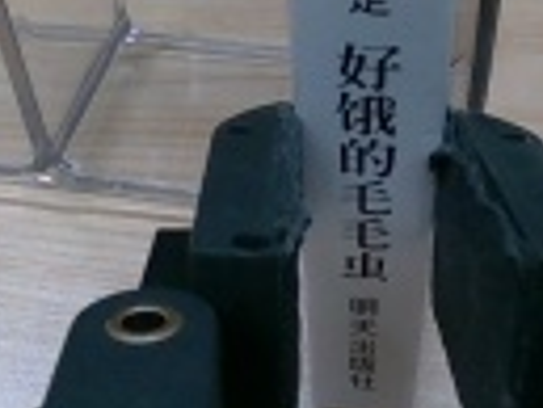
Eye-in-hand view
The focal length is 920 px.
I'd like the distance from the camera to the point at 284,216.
81 mm.

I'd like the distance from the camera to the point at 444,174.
96 mm.

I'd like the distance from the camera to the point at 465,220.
89 mm.

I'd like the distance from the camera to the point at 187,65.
208 mm.

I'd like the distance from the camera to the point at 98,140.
195 mm.

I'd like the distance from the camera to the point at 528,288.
74 mm.

